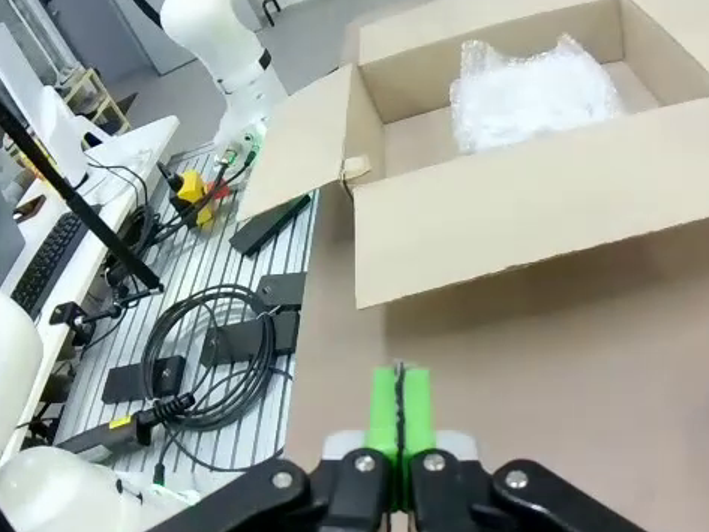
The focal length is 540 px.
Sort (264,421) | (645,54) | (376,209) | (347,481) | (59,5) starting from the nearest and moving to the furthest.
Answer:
(347,481), (376,209), (645,54), (264,421), (59,5)

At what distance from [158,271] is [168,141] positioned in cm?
40.0

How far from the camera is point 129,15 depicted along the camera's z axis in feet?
12.641

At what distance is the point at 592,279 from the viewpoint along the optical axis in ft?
1.419

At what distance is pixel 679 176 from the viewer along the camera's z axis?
0.342 metres

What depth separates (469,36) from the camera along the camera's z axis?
606mm

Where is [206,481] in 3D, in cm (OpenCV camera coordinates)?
(-18.3, 26.5, 60.4)

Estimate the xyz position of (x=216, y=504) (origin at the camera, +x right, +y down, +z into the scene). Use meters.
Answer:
(-0.026, 0.045, 0.092)

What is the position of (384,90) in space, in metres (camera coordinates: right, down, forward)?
(0.038, -0.228, 0.669)

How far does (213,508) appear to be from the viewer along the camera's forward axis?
9.1 cm

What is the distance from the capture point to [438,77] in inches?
25.65

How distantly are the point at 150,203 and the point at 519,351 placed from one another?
35.53 inches

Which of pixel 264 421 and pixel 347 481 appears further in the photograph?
pixel 264 421

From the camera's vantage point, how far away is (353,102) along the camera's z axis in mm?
585

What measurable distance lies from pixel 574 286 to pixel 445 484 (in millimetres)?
381

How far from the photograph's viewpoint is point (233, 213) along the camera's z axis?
0.986 metres

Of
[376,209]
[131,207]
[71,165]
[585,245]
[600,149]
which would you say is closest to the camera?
[585,245]

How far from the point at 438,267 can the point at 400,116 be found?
376 mm

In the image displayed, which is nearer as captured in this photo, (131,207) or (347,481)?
(347,481)

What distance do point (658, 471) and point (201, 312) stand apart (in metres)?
0.686

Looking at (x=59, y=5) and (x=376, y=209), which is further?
(x=59, y=5)

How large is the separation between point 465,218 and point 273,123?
324 mm

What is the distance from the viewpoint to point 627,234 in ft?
1.087
